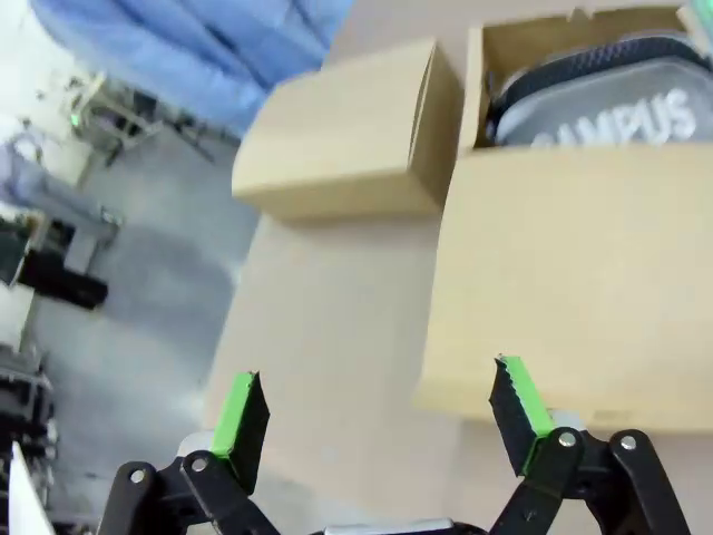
In three-dimensional space, how far apart are the pencil case at (607, 105) and the spot at (418, 255)?
a: 23.0 cm
b: 47.4 cm
c: 16.0 cm
d: 33.0 cm
Answer: a
Tell me how far it is between the spot at (97, 310) and the spot at (480, 48).
a: 198.7 cm
b: 434.7 cm
c: 293.9 cm
d: 134.3 cm
Answer: c
does the pencil case at (607, 105) sit closer to the lens than the spot at (97, 310) does
a: Yes
b: No
Answer: a
Measure how far the spot at (498, 22) and the spot at (627, 271) are from each other.
a: 11.4 cm
b: 18.6 cm
c: 30.4 cm
d: 7.0 cm
Answer: c
From the camera, how far is the spot at (627, 271)?
a: 19.4 cm
b: 10.6 cm
Answer: a
Which is closer to the camera if you compare the spot at (207, 188) and the spot at (480, 48)?
a: the spot at (207, 188)
b: the spot at (480, 48)
Answer: b
Checking: how far is the spot at (418, 255) from my camera right now?
a: 40.1 cm
b: 69.5 cm
Answer: a
